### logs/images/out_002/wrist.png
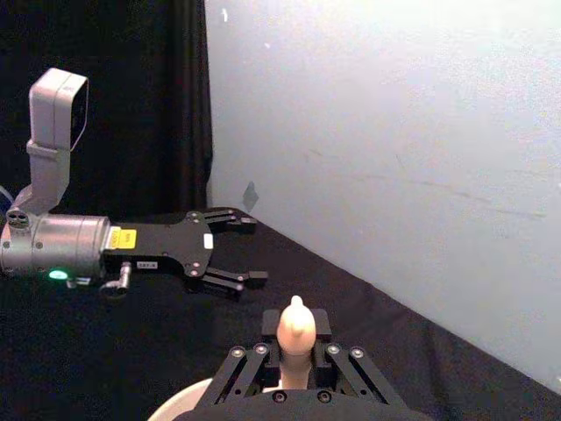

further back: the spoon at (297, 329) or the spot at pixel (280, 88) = spot at pixel (280, 88)
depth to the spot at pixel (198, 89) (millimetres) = 894
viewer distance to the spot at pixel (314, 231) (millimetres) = 647
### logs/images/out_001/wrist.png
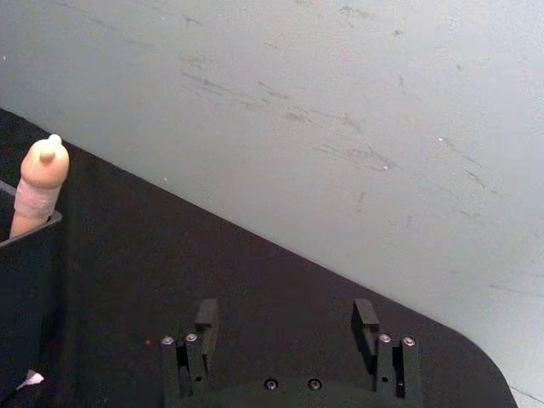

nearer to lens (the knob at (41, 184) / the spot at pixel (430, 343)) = knob at (41, 184)
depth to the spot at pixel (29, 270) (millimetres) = 164
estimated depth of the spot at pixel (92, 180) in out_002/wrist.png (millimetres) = 863
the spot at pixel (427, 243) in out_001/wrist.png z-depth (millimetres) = 401
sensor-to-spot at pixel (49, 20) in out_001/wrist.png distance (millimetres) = 439
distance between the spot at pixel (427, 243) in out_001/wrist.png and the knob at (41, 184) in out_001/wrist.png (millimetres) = 391
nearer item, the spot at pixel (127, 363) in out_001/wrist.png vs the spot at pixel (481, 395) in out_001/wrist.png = spot at pixel (127, 363) in out_001/wrist.png
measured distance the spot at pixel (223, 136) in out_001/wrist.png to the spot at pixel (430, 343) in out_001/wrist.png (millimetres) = 349
